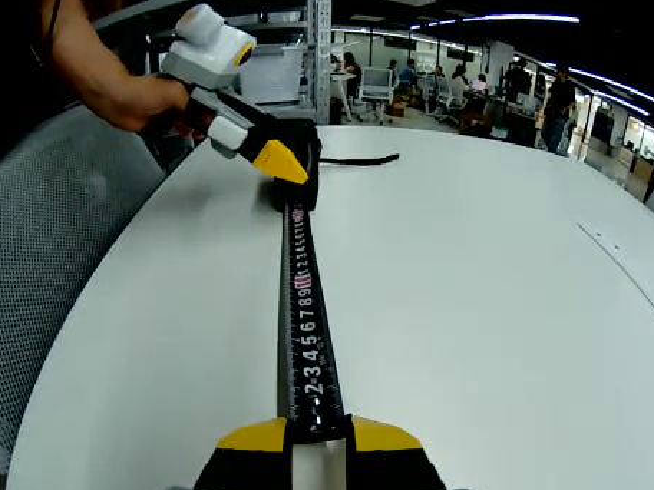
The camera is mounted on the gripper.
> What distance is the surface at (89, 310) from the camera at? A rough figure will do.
It's about 18 centimetres away.
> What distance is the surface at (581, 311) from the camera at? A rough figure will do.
It's about 18 centimetres away.
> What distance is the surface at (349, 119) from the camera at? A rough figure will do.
It's about 392 centimetres away.
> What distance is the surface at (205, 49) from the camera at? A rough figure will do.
It's about 22 centimetres away.
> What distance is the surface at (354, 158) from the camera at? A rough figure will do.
It's about 45 centimetres away.
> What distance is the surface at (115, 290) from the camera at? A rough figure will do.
It's about 20 centimetres away.
